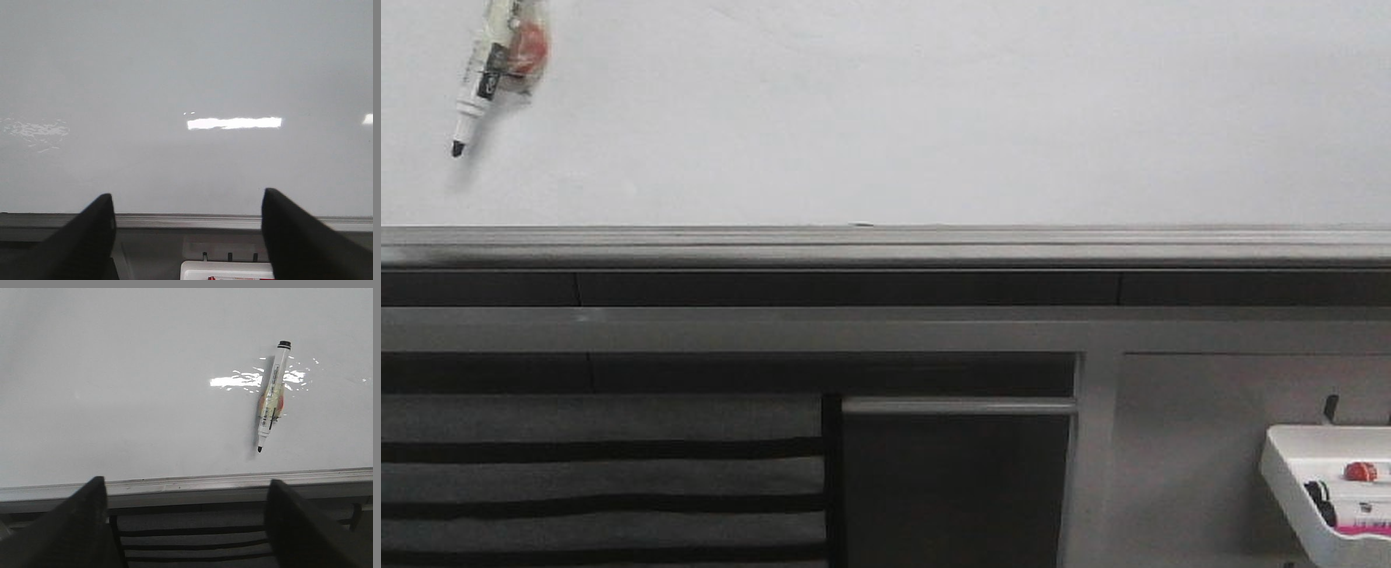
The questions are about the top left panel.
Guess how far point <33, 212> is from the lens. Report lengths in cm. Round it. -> Maybe 39 centimeters.
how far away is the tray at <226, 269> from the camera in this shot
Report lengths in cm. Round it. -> The depth is 45 centimeters.
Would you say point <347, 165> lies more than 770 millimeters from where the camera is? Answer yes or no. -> No
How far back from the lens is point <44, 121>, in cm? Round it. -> About 38 centimeters from the camera.
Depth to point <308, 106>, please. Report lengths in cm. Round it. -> 35 centimeters from the camera.
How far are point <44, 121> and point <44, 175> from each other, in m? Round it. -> Somewhere around 0.07 meters.
